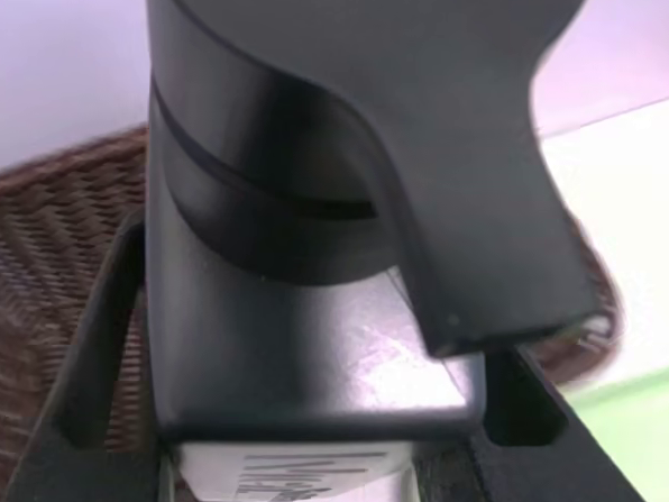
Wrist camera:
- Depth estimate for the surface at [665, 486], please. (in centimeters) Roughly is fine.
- 34 centimeters
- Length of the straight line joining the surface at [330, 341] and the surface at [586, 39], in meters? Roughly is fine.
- 0.40 meters
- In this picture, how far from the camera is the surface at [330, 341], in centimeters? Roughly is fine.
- 8 centimeters
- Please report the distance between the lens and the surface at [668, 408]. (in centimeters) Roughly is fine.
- 36 centimeters
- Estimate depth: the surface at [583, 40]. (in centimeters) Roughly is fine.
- 43 centimeters
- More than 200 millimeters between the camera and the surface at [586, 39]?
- yes
